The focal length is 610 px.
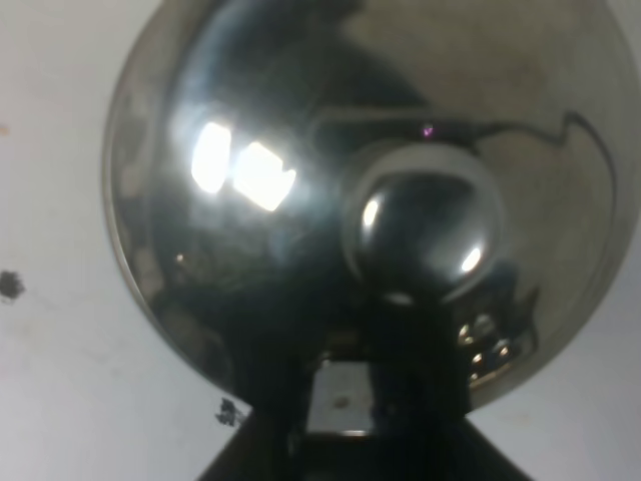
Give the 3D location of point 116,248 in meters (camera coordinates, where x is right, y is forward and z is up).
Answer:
(-0.071, 0.212, -0.002)

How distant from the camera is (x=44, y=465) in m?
0.207

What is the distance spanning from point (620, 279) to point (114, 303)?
0.190 m

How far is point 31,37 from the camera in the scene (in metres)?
0.213

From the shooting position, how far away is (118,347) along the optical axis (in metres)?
0.213

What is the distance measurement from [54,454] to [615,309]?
212 mm

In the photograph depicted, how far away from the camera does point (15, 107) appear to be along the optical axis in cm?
21.1

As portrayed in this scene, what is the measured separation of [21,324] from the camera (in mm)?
208

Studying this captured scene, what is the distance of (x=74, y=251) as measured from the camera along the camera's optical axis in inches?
8.34

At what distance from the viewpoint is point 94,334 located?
212mm

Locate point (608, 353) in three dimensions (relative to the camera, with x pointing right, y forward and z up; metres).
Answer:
(0.110, 0.238, -0.043)

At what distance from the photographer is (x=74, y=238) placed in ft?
0.696

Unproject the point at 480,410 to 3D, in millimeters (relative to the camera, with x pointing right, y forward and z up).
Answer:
(59, 229, -63)

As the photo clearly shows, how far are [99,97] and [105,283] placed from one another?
6.5 centimetres

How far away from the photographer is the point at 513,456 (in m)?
0.232

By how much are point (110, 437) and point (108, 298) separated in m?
0.048

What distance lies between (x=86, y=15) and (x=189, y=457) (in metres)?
0.159
